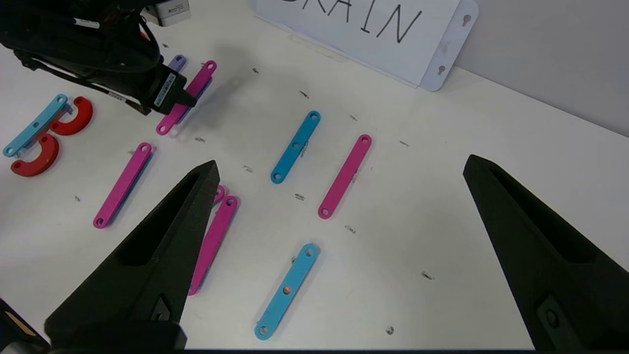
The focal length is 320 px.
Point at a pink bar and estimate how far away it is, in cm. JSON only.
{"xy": [332, 198], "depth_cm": 40.8}
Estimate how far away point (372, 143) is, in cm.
43.7
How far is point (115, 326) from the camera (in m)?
0.070
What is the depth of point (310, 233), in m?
0.401
